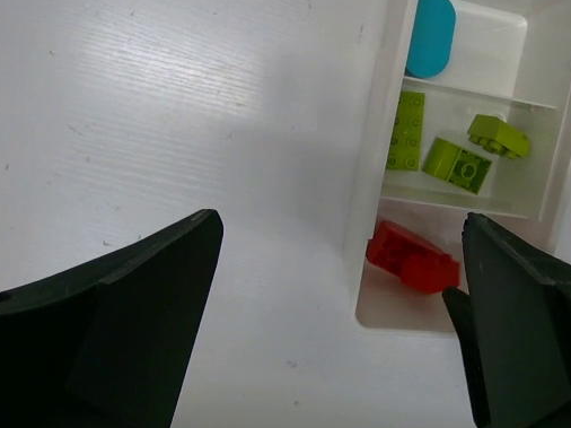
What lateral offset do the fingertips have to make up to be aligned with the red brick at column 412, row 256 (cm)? I'd say 5.1 cm right.
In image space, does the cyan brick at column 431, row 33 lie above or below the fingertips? The cyan brick at column 431, row 33 appears above the fingertips in the photo.
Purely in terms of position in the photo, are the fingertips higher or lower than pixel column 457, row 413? The fingertips are higher in the photo.
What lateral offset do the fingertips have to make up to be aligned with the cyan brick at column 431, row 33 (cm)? I'd say 6.3 cm right.
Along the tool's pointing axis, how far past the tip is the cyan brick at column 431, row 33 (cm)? Still 21.3 cm.
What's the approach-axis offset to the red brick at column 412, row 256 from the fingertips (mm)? That'd be 85 mm.
